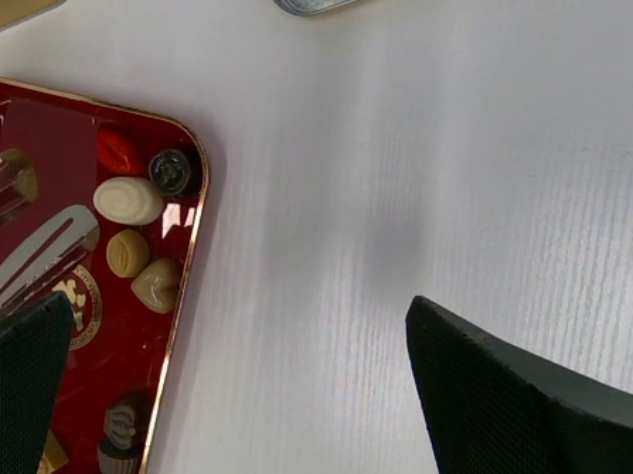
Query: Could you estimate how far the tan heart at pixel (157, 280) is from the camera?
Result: roughly 29.3 centimetres
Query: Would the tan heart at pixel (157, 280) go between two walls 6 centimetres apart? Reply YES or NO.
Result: YES
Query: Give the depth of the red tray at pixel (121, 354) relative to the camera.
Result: roughly 31.6 centimetres
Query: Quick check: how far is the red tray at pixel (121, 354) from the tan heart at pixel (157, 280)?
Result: roughly 5.6 centimetres
